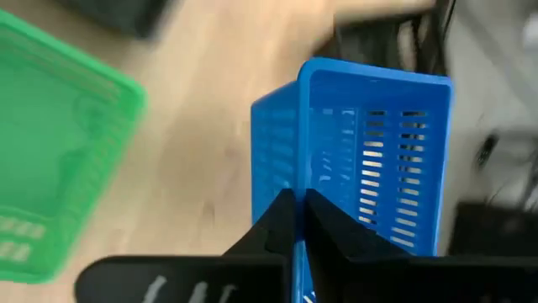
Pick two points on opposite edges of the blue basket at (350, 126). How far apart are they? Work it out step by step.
Real size ≈ 11.0 cm
Edges: (251, 137), (444, 168)
Size in pixels = sqrt((444 - 251)^2 + (168 - 137)^2) = 195 px
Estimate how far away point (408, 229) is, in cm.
16.8
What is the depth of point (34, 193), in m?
0.172
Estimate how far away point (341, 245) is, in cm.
6.2
